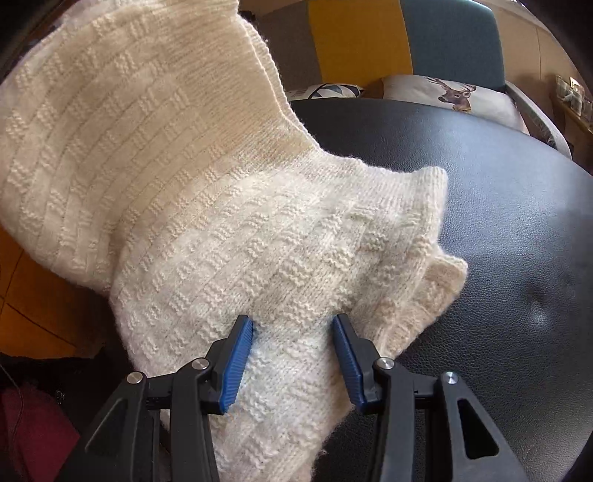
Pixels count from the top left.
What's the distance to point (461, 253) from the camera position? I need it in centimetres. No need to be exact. 14
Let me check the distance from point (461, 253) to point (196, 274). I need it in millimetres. 187
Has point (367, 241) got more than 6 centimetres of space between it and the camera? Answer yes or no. Yes
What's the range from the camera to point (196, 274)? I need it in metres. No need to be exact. 0.13
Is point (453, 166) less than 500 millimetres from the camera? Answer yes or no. Yes
